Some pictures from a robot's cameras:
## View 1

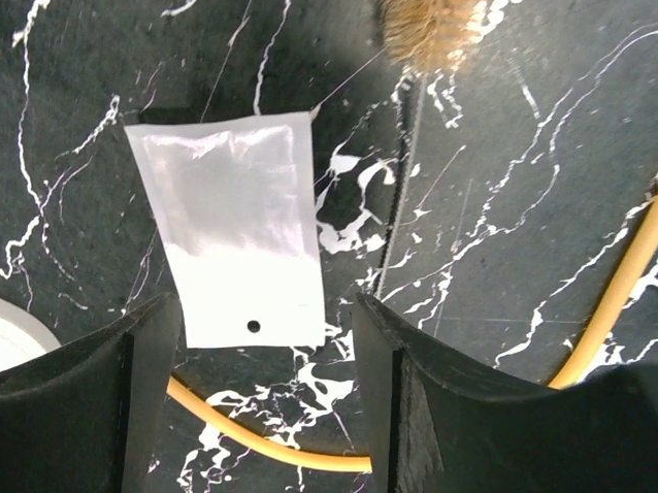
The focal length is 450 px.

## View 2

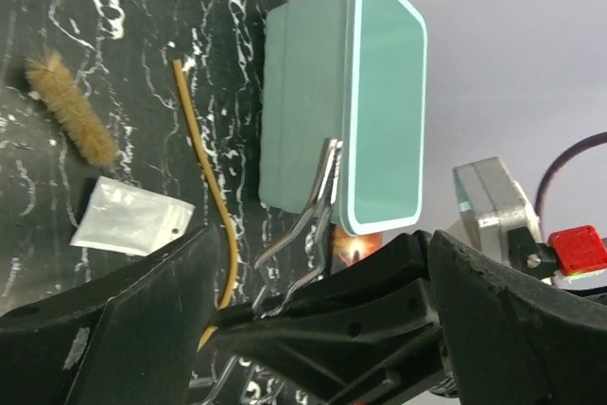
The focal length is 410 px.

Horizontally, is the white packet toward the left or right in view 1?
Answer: left
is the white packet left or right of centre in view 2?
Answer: left
